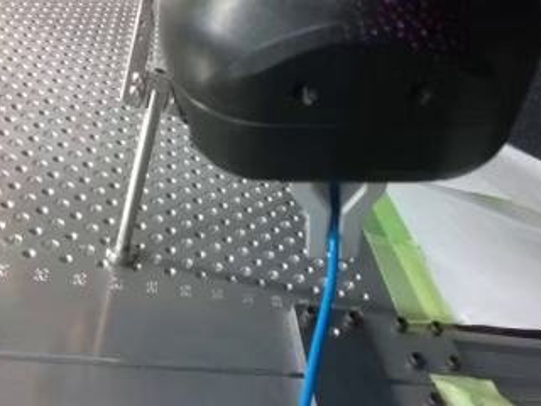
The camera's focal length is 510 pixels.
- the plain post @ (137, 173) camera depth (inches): 11.3
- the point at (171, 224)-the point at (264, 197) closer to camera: point at (171, 224)
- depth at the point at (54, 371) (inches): 9.8
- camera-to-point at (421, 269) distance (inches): 16.5
